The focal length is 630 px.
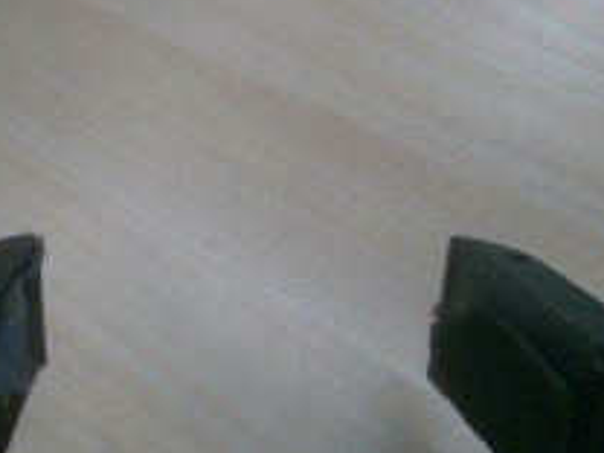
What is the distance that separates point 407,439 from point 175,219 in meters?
0.070

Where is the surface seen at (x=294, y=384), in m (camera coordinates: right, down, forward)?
(-0.002, 0.032, 0.131)

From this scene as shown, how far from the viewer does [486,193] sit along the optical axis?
0.156 meters

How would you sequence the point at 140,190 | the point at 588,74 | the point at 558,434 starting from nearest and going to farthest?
the point at 558,434 → the point at 140,190 → the point at 588,74

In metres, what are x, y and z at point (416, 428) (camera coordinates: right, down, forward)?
(0.021, 0.039, 0.128)

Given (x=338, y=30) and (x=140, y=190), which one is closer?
(x=140, y=190)

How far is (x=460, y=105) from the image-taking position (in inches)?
6.65

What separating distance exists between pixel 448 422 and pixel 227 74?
0.341 feet

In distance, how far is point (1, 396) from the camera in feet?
0.248

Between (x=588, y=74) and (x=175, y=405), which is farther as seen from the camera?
(x=588, y=74)

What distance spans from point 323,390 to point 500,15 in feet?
0.382

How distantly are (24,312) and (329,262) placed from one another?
0.249ft

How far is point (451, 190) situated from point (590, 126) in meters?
0.039

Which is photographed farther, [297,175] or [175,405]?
[297,175]

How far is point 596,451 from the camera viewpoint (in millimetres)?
73

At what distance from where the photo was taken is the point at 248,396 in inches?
5.08

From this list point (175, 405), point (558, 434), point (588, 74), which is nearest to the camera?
point (558, 434)

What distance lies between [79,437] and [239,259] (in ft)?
0.170

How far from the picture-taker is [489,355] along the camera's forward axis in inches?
3.52

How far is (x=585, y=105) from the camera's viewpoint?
0.169 meters

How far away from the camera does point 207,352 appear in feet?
0.438

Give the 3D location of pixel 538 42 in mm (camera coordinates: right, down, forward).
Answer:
(61, -48, 180)

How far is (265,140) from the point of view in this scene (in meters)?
0.163
